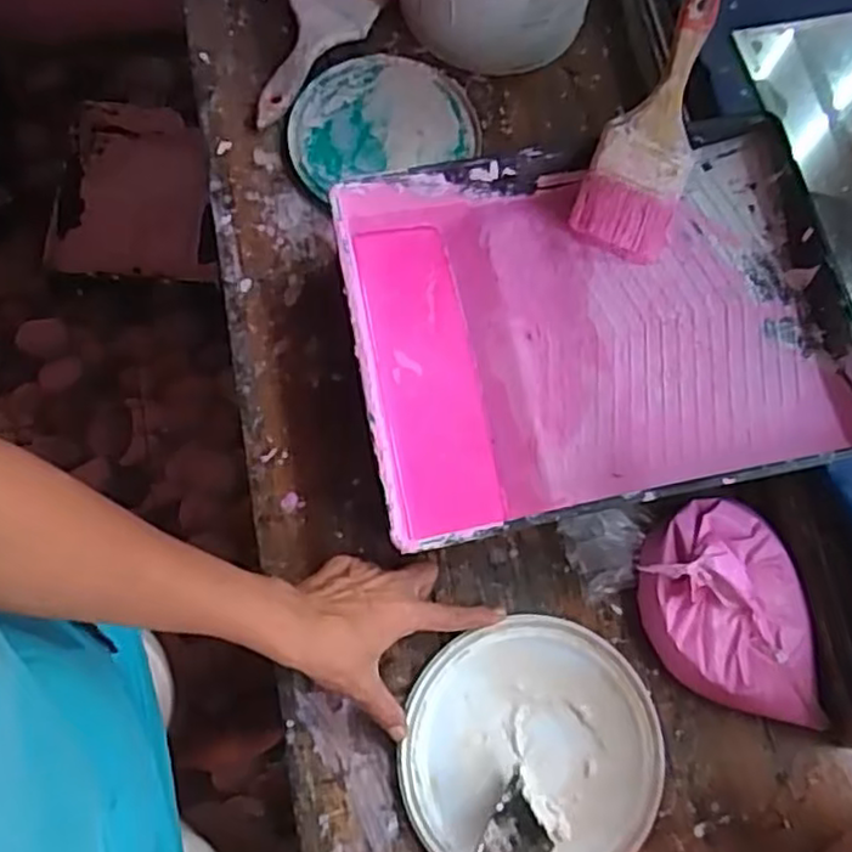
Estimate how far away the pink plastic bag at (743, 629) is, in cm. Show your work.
Edge pixels: (731, 500), (731, 709)
True span ≈ 14.8 cm
Span in the image = 709 − 500 = 209 px
Focal length ≈ 790 px
Distance from the camera = focal length × true span ÷ span in the image = 790 × 14.8 ÷ 209 = 55.9 cm
